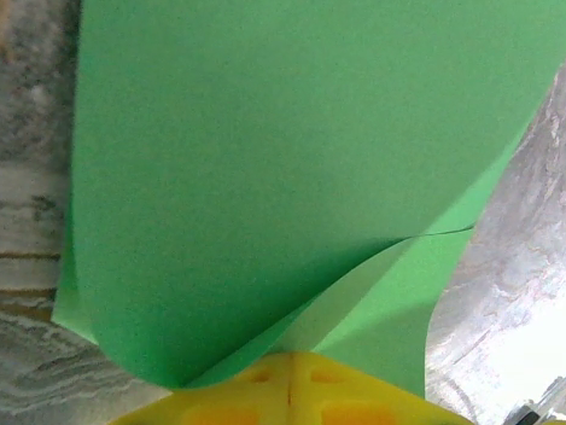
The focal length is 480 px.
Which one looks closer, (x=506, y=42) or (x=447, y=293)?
(x=506, y=42)

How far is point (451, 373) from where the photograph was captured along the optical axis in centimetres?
18.9

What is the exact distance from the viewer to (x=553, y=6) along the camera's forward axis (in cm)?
9.2

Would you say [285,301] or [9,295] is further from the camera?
[285,301]

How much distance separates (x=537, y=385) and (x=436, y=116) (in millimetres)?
410

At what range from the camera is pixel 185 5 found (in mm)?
45

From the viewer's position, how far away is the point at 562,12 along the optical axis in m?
0.095

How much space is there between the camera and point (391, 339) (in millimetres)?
121

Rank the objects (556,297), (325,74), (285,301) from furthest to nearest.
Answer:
(556,297)
(285,301)
(325,74)

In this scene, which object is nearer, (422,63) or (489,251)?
(422,63)

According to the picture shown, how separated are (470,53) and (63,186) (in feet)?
0.225

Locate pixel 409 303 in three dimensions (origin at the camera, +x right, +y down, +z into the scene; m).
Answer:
(0.031, 0.022, 0.118)

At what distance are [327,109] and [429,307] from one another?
78 mm

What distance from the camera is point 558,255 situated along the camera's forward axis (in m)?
0.206

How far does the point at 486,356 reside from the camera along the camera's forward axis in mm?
215

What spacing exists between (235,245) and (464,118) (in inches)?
2.09

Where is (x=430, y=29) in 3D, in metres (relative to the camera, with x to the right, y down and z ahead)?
(0.022, -0.028, 0.071)

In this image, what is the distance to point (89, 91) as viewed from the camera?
4.3 cm

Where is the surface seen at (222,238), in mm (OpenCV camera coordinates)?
(-8, 3, 64)

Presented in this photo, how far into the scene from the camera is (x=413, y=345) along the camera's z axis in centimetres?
12.8

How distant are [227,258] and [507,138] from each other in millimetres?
75

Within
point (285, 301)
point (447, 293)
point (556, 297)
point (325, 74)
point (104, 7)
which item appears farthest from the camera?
point (556, 297)

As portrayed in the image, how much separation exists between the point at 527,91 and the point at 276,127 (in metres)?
0.070
